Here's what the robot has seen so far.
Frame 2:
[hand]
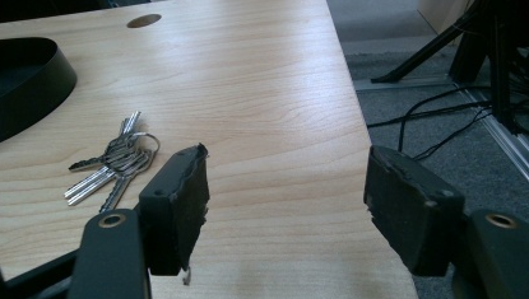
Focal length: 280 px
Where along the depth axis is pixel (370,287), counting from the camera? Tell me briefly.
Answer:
11.1 cm from the camera.
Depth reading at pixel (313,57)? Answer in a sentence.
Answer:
I'd say 24.9 cm.
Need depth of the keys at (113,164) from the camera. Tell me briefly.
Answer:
17.2 cm or so.
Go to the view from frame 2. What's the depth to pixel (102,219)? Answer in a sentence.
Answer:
I'd estimate 6.7 cm.
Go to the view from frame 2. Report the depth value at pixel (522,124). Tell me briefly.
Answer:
Maybe 101.4 cm.
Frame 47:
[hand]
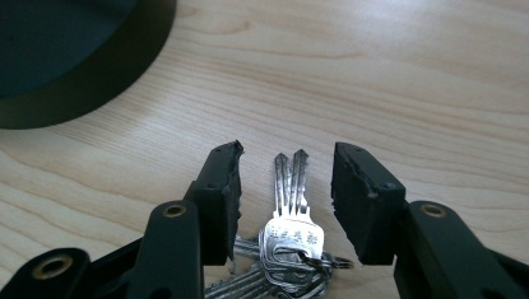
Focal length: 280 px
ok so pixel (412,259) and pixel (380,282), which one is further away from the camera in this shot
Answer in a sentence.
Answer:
Pixel (380,282) is further away.
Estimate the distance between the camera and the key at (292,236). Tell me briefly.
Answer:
About 11.4 cm.
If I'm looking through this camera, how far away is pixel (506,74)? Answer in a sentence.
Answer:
That's 14.7 cm.
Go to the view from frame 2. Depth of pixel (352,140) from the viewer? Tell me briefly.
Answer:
17.0 cm, roughly.
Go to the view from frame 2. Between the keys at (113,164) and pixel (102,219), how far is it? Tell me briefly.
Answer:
11.8 cm or so.
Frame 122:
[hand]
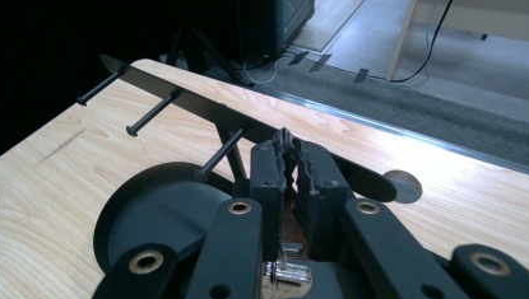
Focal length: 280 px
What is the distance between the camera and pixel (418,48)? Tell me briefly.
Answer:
Maybe 173.4 cm.
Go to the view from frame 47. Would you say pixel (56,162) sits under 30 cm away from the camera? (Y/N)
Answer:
Y
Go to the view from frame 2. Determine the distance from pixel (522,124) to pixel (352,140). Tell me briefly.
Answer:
Roughly 123.2 cm in a straight line.
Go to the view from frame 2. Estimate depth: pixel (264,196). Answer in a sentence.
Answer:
The depth is 15.0 cm.
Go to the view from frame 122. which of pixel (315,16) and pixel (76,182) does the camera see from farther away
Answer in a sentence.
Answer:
I'd go with pixel (315,16).
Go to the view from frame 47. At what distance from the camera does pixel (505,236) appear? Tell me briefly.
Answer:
Depth: 12.2 cm.
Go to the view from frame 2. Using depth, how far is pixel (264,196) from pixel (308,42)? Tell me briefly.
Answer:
18.3 cm or so.
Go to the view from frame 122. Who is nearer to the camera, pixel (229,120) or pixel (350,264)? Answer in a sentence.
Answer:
I'd say pixel (350,264).
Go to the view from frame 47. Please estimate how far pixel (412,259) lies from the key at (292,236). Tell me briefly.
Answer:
Somewhere around 5.4 cm.
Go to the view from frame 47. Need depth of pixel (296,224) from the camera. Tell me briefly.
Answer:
11.6 cm, roughly.
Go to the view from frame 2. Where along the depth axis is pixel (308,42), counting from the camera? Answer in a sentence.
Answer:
Pixel (308,42) sits about 27.1 cm away.
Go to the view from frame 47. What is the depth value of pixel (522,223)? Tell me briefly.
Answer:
Roughly 12.4 cm.
